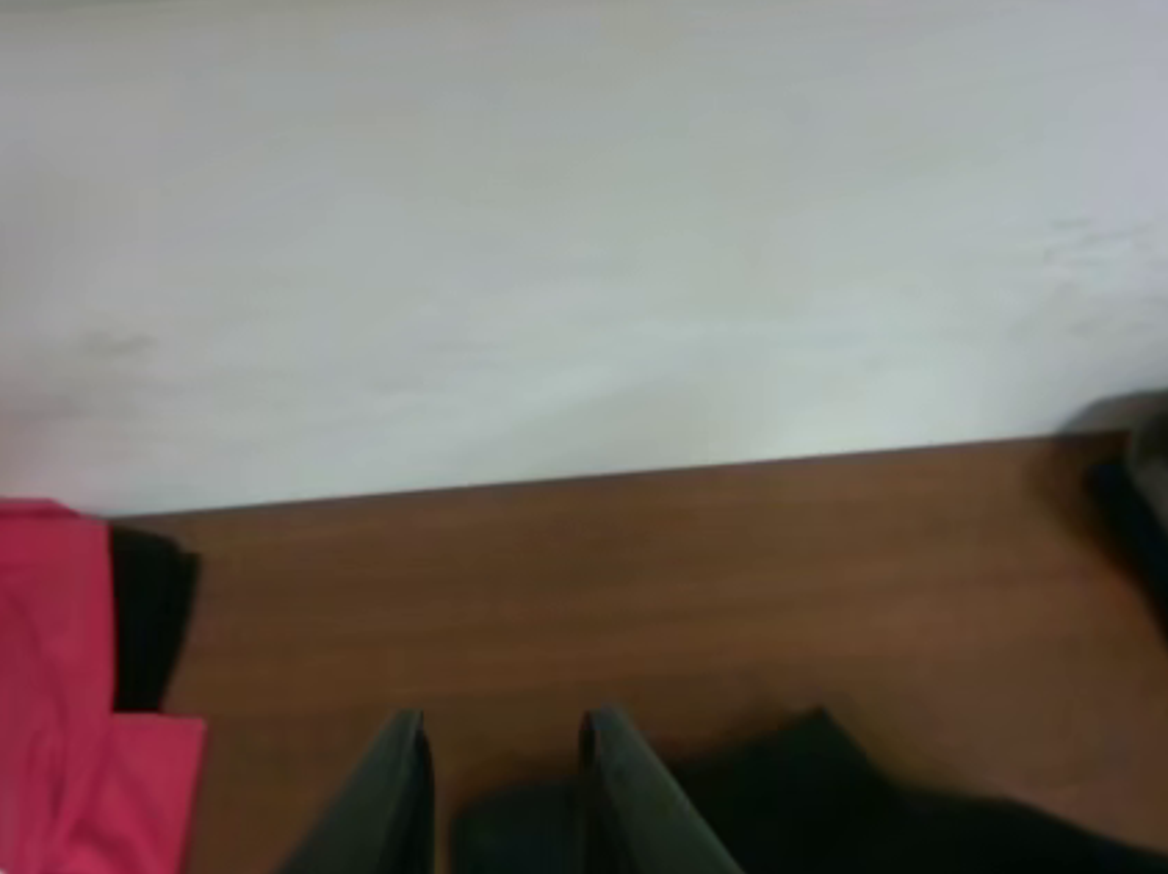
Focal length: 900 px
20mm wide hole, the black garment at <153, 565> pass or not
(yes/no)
No.
